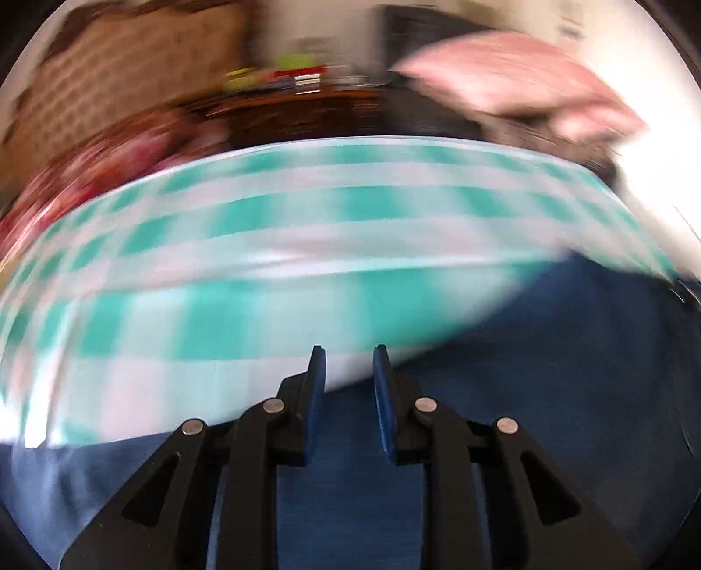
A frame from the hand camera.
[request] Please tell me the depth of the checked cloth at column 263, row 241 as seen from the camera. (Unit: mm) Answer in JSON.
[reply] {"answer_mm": 196}
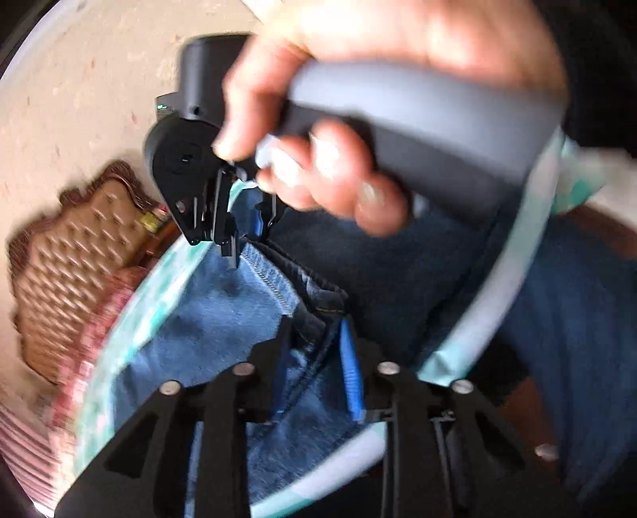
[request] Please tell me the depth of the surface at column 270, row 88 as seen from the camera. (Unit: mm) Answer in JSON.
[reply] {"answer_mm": 67}
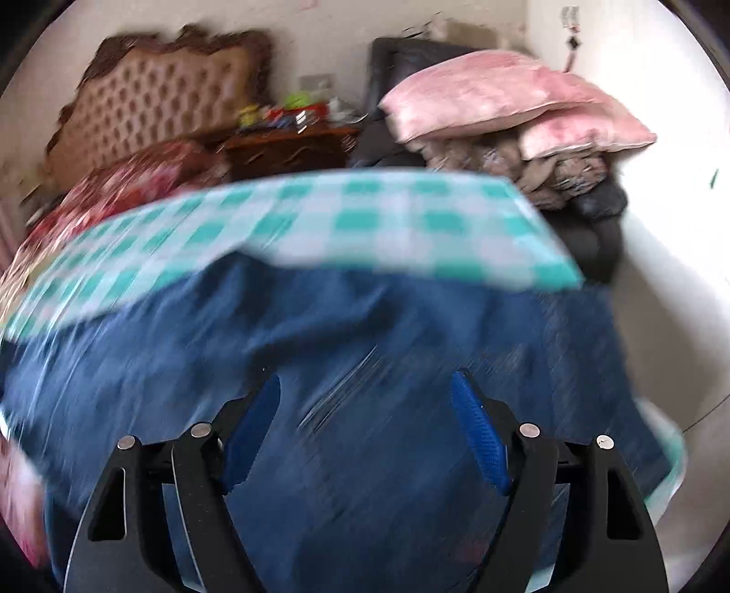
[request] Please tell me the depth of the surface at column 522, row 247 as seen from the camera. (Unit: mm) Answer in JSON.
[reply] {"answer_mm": 300}
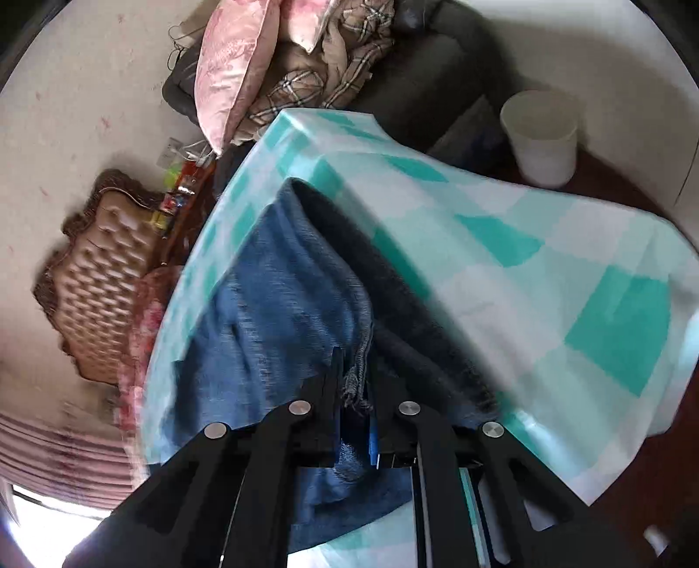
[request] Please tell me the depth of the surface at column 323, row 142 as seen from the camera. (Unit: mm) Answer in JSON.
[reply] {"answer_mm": 238}
